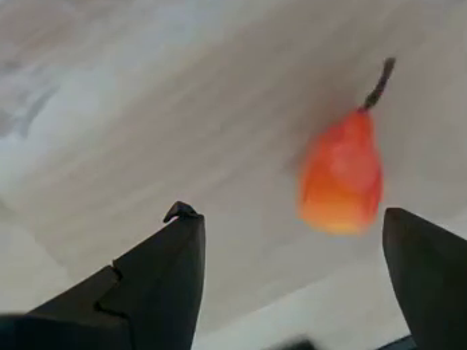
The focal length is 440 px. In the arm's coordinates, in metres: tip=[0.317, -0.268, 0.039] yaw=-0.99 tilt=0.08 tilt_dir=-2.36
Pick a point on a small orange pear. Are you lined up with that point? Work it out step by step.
Small orange pear: pixel (341, 176)
Spot straight below the gripper: (281, 154)
Error right in the image ≈ 0.016 m
Error up in the image ≈ 0.004 m
Image right, in the arm's axes = (cos(yaw), sin(yaw)) = (cos(-0.99), sin(-0.99)) = (0.549, -0.836)
Image up, in the arm's axes = (-sin(yaw), cos(yaw)) = (0.836, 0.549)
Move = error right · image right + error up · image up = 0.016 · (0.549, -0.836) + 0.004 · (0.836, 0.549) = (0.012, -0.011) m
Goal = tip + move = (0.317, -0.268) + (0.012, -0.011) = (0.329, -0.279) m
Distance to move = √(0.012² + (-0.011)²) = 0.016 m
Lined up (within 0.02 m)? 0.016 < 0.02, so yes
